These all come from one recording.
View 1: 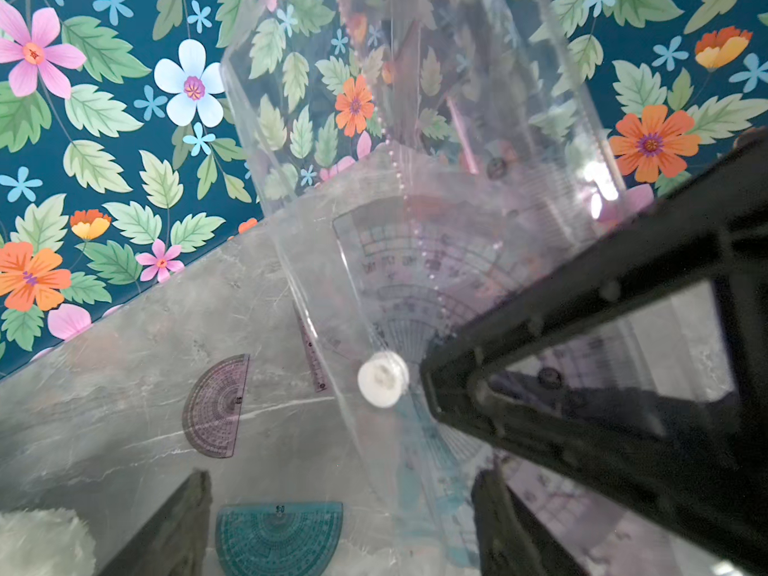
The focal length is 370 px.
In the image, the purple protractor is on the left.
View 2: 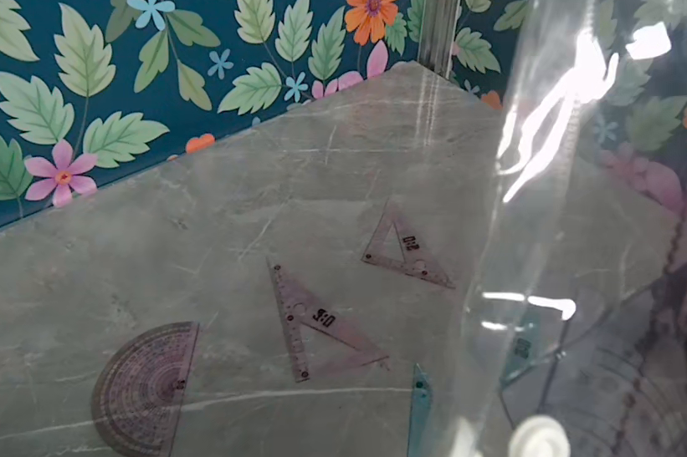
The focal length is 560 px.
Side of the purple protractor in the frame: left.
